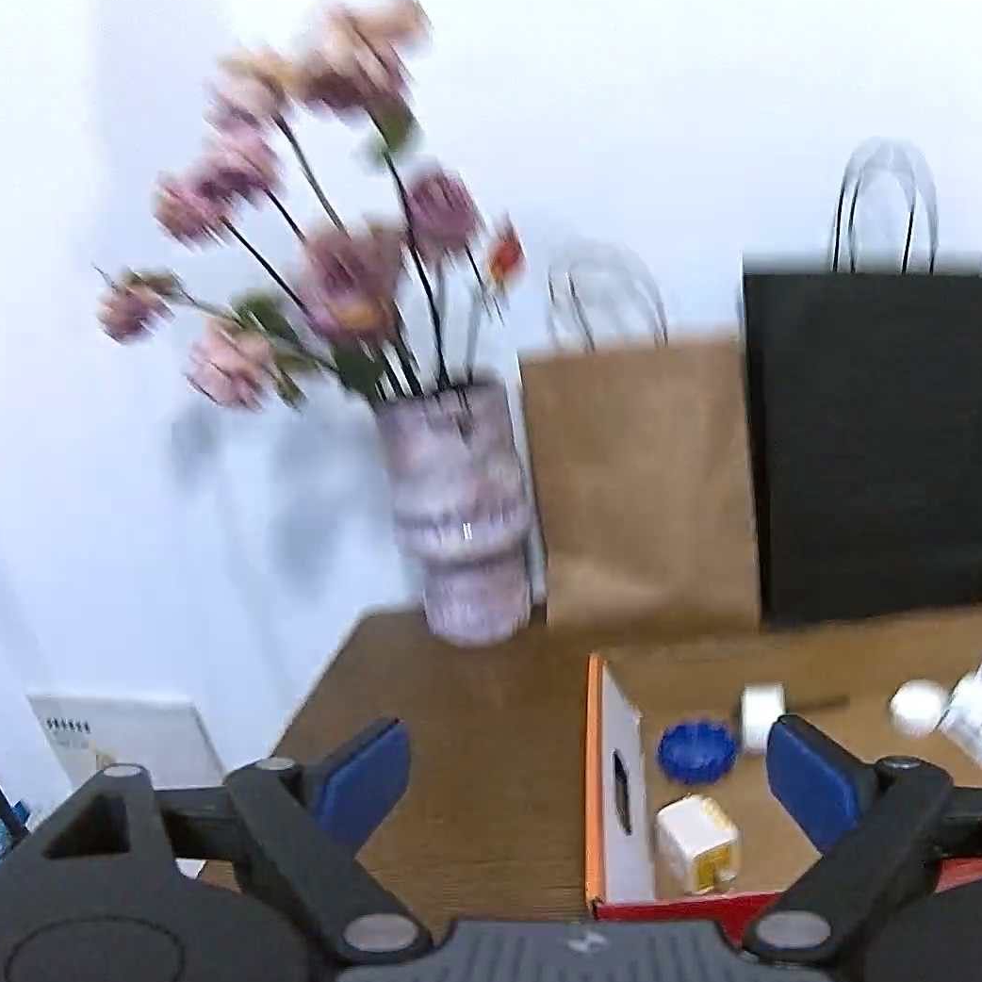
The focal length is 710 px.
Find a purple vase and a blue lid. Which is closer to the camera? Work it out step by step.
Purple vase: at (454, 467), depth: about 59.7 cm
Blue lid: at (695, 752), depth: about 46.6 cm
Depths: 46.6 < 59.7
Answer: blue lid
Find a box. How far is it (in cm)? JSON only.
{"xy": [842, 672], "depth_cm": 51.4}
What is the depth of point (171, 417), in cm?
72.8
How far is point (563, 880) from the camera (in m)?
0.399
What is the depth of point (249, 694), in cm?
88.6
